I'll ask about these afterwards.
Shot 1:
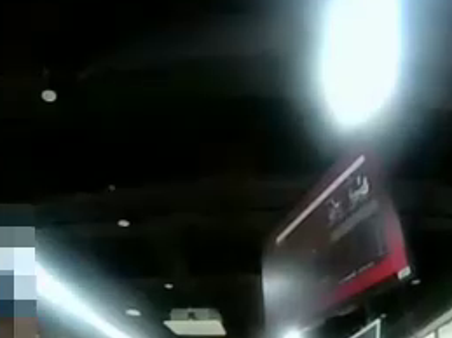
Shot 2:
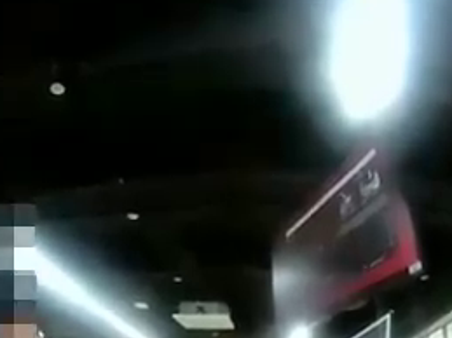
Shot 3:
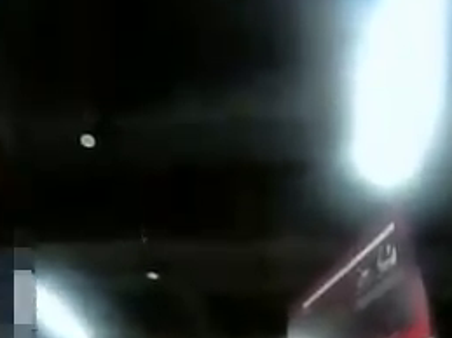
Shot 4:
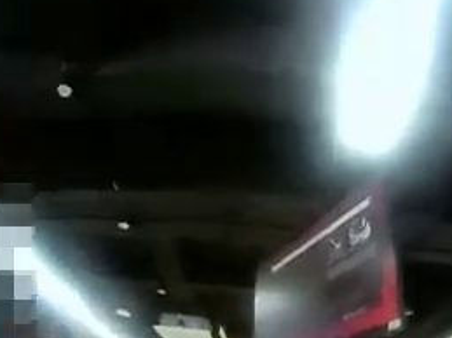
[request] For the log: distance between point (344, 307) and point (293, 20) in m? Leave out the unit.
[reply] 1.63
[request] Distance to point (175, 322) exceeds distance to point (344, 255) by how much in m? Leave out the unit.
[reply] 3.50
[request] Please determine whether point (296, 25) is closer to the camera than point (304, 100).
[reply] Yes
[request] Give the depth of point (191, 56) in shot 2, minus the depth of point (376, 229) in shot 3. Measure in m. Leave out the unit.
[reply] 1.30
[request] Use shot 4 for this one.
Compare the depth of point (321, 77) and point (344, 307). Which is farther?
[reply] point (321, 77)
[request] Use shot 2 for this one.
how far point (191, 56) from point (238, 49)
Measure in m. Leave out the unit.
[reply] 0.28
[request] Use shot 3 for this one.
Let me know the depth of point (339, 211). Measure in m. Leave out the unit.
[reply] 2.64
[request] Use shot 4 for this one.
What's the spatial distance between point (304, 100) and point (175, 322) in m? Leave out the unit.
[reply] 3.38
